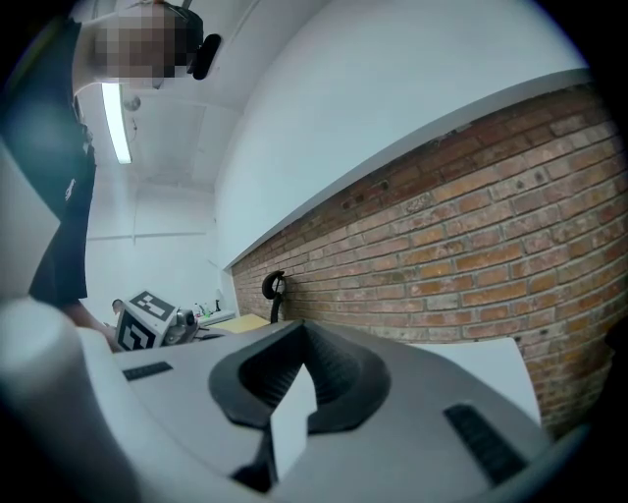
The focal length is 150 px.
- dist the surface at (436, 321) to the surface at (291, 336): 0.6 m
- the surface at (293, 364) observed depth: 0.1 m
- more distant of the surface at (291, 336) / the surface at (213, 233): the surface at (213, 233)
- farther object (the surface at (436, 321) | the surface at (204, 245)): the surface at (204, 245)
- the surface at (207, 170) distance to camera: 2.0 m
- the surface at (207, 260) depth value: 2.0 m
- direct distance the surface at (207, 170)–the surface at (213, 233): 1.1 m
